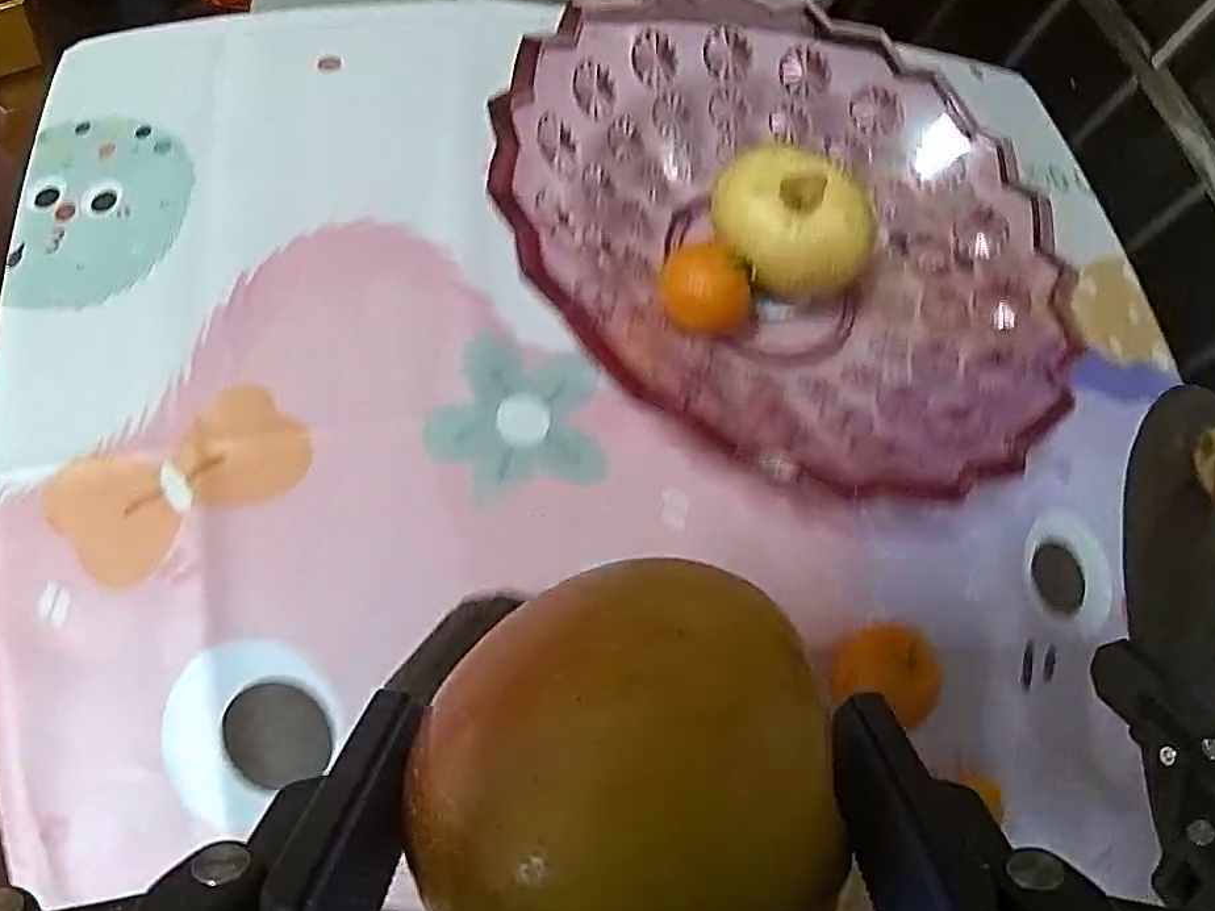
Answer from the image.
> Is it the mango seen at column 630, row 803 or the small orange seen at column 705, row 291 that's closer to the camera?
The mango
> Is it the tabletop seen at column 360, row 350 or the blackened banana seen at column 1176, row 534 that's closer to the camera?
The blackened banana
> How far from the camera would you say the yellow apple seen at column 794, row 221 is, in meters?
Around 0.316 meters
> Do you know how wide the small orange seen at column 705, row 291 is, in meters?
Around 0.040 meters
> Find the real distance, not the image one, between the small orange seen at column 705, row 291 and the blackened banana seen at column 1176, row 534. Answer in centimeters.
Around 21.1 centimeters
